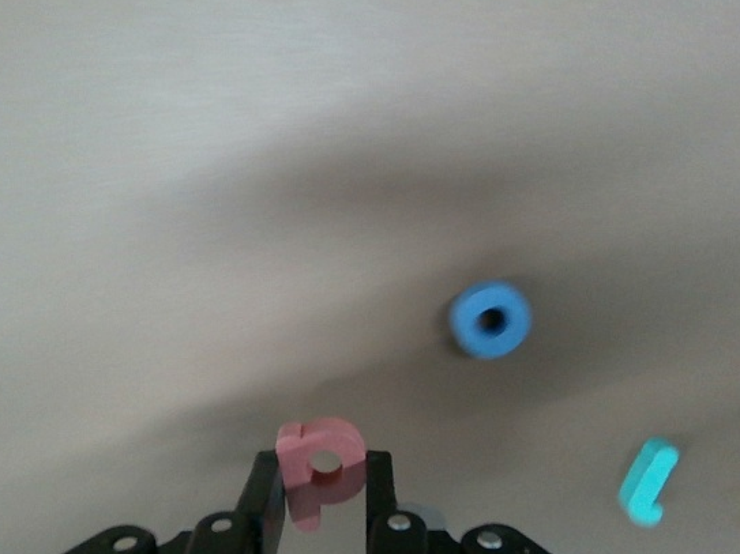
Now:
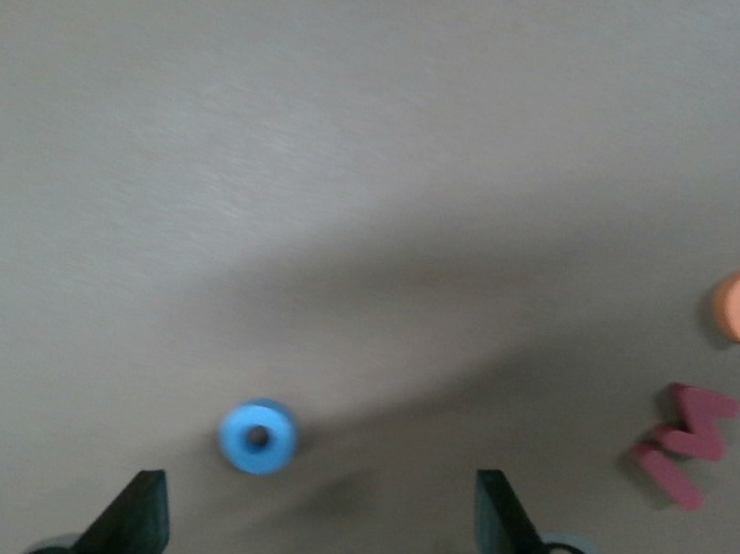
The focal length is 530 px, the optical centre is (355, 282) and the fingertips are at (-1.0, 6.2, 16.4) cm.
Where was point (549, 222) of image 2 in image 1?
out of view
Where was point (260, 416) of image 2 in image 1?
[491, 299]
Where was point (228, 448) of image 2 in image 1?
[460, 332]
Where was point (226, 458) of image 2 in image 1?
[459, 345]
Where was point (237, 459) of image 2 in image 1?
[471, 344]
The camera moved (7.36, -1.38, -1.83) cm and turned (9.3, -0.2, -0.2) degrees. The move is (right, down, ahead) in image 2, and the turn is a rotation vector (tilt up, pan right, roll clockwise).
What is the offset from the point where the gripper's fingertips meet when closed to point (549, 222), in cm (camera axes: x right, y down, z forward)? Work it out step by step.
Same point in image 1: out of view, so can't triangulate
Depth ≈ 18.4 cm
Right of the camera = (x - centre x) · depth / focal length = (549 - 355) · 18.4 / 530 = 6.7 cm
Down from the camera = (y - centre y) · depth / focal length = (222 - 282) · 18.4 / 530 = -2.1 cm
Offset = (right, down, depth) - fingertips = (6.7, -2.1, 18.4) - (-1.0, 6.2, 16.4) = (7.7, -8.3, 2.0) cm
Between the fingers? no
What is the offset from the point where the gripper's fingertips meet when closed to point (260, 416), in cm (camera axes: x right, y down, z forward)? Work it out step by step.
Same point in image 1: (491, 299)
Lens distortion: small
With the camera's turn undone = (491, 299) rotated by (-9.3, 0.2, 0.2) degrees = (495, 387)
Shift in x = 495 - 260 = 235 px
Pixels from centre = 495 - 355 = 140 px
Depth = (focal length · move right - pixels from centre · move ahead) / shift = (530 · 7.36 - 140 · (-1.83)) / 235 = (3900.8 - (-256.2)) / 235 = 4157 / 235 = 17.7 cm
Right of the camera = (x - centre x) · depth / focal length = (260 - 355) · 17.7 / 530 = -3.2 cm
Down from the camera = (y - centre y) · depth / focal length = (416 - 282) · 17.7 / 530 = 4.5 cm
Offset = (right, down, depth) - fingertips = (-3.2, 4.5, 17.7) - (-1.0, 6.2, 16.4) = (-2.2, -1.7, 1.3) cm
Between the fingers? maybe
